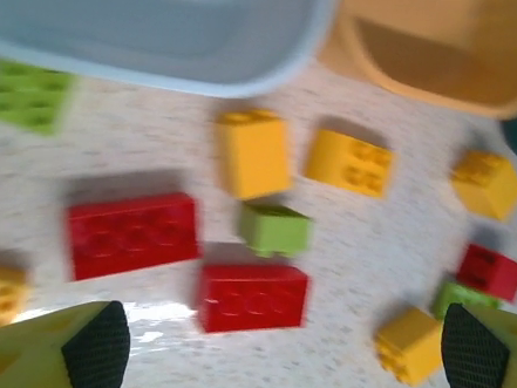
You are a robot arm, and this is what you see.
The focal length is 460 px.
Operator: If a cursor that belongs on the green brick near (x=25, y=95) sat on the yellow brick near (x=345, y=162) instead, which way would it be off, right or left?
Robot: right
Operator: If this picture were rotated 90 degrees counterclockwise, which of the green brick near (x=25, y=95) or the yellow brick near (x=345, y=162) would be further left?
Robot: the green brick
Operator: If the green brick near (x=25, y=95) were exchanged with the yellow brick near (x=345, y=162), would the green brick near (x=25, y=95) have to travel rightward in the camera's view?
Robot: yes
